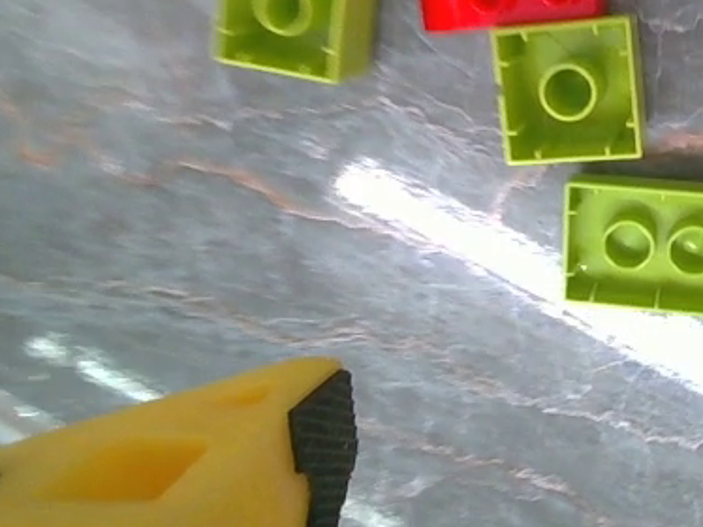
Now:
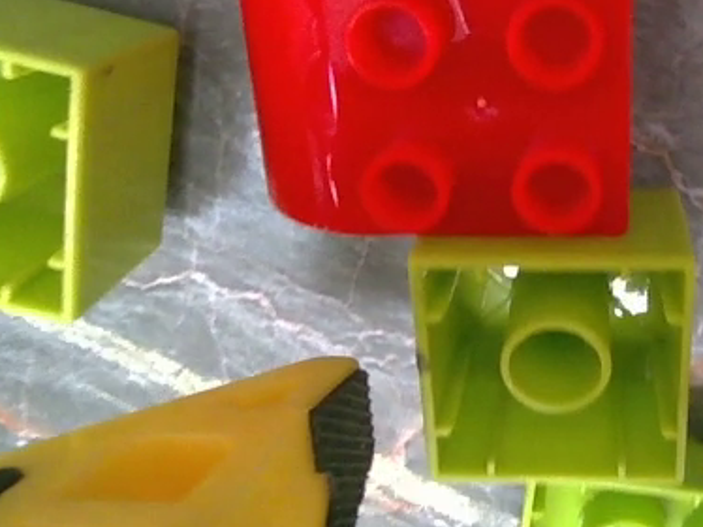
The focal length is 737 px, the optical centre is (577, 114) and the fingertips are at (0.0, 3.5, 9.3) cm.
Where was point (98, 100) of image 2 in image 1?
out of view
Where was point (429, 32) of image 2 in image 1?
out of view
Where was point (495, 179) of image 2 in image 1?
out of view
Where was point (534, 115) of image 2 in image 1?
out of view
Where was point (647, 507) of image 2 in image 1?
[640, 210]
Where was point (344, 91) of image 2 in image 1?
out of view
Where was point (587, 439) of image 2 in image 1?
[590, 142]
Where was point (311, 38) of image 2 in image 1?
out of view
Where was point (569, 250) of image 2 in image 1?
[568, 20]
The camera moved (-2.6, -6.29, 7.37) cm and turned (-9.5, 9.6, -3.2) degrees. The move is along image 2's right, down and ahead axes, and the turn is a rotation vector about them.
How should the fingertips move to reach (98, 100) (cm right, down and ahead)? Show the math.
Match in image 1: out of view, so can't triangulate
Estimated depth ≈ 7.8 cm
Right of the camera = (x − centre x) × depth / focal length = (98 − 577) × 7.8 / 737 = -5.1 cm
Down from the camera = (y − centre y) × depth / focal length = (100 − 114) × 7.8 / 737 = -0.1 cm
Offset = (right, down, depth) − fingertips = (-5.1, -0.1, 7.8) − (0.0, 3.5, 9.3) = (-5.1, -3.6, -1.5) cm
If I closed now, would that point be between the fingertips? no
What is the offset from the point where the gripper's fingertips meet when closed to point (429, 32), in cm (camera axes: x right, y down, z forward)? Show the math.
Match in image 1: out of view, so can't triangulate
Estimated depth ≈ 7.4 cm
Right of the camera = (x − centre x) × depth / focal length = (429 − 577) × 7.4 / 737 = -1.5 cm
Down from the camera = (y − centre y) × depth / focal length = (32 − 114) × 7.4 / 737 = -0.8 cm
Offset = (right, down, depth) − fingertips = (-1.5, -0.8, 7.4) − (0.0, 3.5, 9.3) = (-1.5, -4.3, -1.9) cm
If I closed now, would that point be between the fingertips? no
